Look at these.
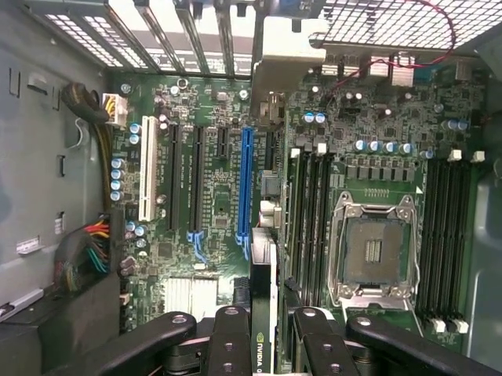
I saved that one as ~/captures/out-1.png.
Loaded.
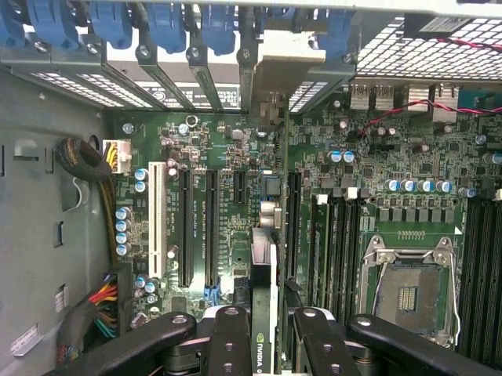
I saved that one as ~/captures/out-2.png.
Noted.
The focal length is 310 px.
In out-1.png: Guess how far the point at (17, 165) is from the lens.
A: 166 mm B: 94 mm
A
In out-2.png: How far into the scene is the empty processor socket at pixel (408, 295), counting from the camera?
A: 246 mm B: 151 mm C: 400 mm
A
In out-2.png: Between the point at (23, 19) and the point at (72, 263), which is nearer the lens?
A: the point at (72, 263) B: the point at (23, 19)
B
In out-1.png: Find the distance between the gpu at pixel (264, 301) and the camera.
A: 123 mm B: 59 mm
A
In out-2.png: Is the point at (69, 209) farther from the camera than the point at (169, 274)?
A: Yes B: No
B
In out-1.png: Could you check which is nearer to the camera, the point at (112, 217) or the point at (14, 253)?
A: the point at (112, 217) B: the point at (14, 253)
B
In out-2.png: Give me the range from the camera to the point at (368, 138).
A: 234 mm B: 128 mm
A
